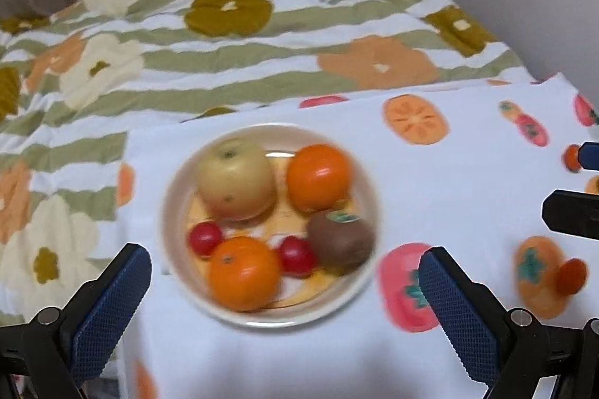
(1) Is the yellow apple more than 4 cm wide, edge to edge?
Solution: yes
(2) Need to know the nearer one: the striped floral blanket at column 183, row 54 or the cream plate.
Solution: the cream plate
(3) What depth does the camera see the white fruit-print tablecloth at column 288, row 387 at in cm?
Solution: 21.0 cm
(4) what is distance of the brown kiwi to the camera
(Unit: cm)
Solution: 23.6 cm
